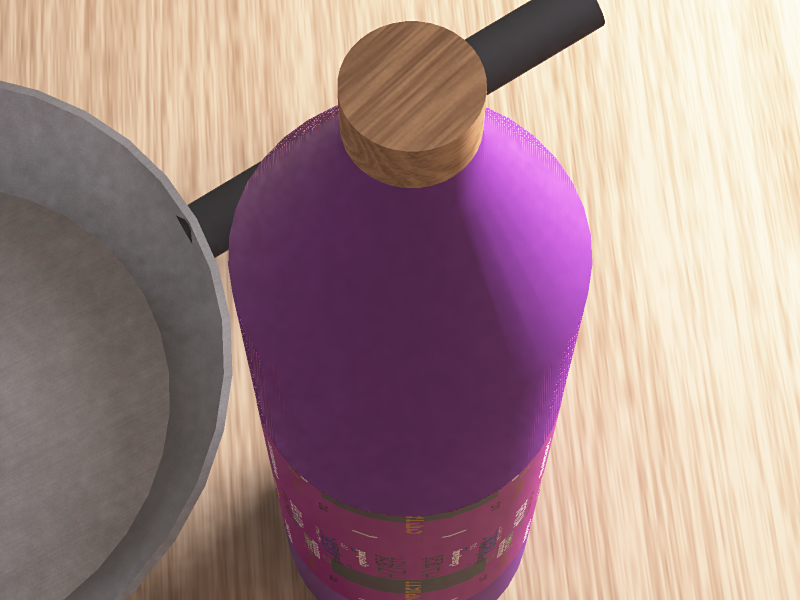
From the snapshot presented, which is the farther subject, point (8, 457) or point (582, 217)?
point (8, 457)

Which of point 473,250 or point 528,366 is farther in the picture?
point 528,366

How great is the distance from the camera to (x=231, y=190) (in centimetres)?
63.3

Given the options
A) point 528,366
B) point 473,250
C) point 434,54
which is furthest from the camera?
point 528,366

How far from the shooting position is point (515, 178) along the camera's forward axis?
0.383m

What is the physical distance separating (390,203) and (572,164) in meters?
0.337

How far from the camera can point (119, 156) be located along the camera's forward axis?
64.7 cm

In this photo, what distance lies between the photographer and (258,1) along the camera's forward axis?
0.721m

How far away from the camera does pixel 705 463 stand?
2.106 ft

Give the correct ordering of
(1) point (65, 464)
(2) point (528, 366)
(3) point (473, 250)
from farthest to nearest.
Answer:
(1) point (65, 464)
(2) point (528, 366)
(3) point (473, 250)

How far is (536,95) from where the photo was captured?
70.3 cm

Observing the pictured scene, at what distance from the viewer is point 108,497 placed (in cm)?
63.3

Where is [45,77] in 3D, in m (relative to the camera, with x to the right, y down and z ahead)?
(-0.144, -0.090, 0.707)

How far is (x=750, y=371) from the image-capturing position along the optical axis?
2.152ft

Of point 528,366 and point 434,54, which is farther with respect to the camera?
point 528,366

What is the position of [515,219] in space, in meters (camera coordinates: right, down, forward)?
(0.025, -0.018, 0.383)

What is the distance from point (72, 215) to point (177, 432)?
0.103 m

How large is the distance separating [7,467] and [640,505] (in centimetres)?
23.2

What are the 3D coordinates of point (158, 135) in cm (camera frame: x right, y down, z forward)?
(-9.7, -6.6, 69.6)

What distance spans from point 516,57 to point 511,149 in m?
0.255

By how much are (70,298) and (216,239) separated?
7.0 cm

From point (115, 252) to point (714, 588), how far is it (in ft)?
0.845

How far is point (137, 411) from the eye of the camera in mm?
646
